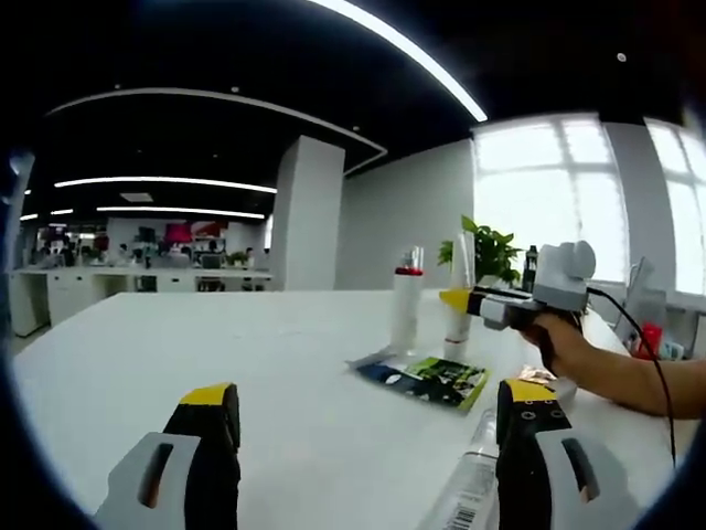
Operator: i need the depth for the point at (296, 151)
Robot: 264.6 cm
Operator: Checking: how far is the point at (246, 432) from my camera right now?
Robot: 13.2 cm
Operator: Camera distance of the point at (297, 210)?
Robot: 264.9 cm
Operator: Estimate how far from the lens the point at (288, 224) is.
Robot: 260.1 cm
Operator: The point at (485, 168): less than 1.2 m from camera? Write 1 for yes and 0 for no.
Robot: 0
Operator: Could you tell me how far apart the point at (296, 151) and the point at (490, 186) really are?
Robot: 240.0 cm
